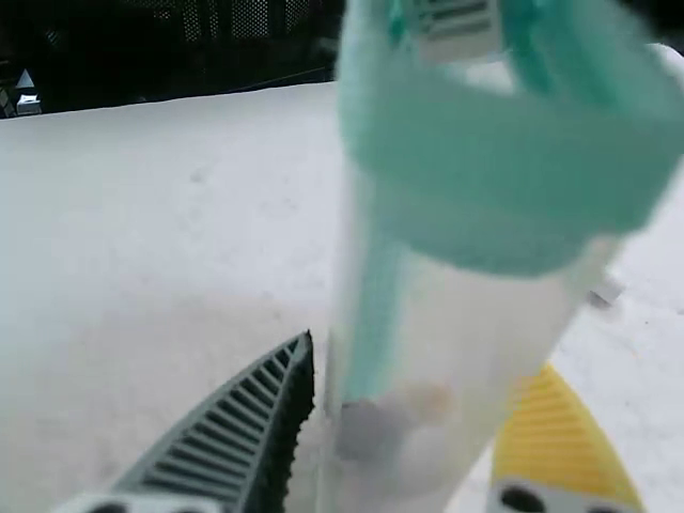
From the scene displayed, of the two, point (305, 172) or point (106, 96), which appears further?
point (106, 96)

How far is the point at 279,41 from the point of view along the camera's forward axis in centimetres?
54.6

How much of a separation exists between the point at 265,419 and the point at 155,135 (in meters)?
0.36

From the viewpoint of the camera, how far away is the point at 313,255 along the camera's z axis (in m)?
0.32

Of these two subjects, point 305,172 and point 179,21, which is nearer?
point 305,172

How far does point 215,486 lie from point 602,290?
0.29m

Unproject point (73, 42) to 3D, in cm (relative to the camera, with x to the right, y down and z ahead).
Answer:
(-27.8, -22.1, 49.9)

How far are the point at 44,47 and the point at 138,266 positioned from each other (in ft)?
1.13

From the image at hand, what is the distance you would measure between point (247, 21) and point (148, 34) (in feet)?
0.34

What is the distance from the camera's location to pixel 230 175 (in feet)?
1.24

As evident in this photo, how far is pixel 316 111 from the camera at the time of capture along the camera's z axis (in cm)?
44.6

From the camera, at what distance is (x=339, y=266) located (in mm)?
319

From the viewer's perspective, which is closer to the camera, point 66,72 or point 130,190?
point 130,190

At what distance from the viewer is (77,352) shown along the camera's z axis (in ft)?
0.87

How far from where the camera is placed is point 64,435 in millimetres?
233

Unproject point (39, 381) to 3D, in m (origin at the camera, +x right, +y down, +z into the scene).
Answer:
(-0.157, 0.065, 0.252)

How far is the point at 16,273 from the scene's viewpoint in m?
0.30

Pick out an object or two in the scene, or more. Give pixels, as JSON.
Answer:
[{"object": "pouch", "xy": [470, 299]}]
